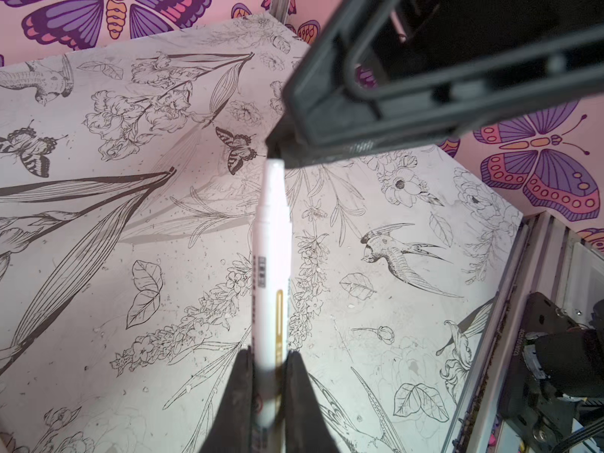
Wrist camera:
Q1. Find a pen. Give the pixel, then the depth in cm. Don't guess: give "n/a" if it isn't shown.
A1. (271, 242), 8.2 centimeters

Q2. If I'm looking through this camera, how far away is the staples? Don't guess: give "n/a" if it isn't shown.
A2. n/a

